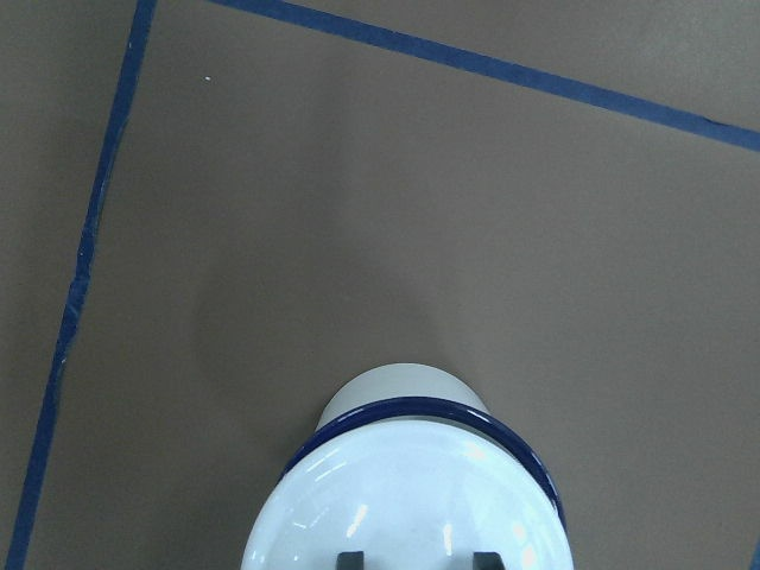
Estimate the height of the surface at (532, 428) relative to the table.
0.0 cm.
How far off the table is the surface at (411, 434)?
12.4 cm.
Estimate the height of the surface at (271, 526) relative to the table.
12.9 cm.
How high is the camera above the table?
29.0 cm.
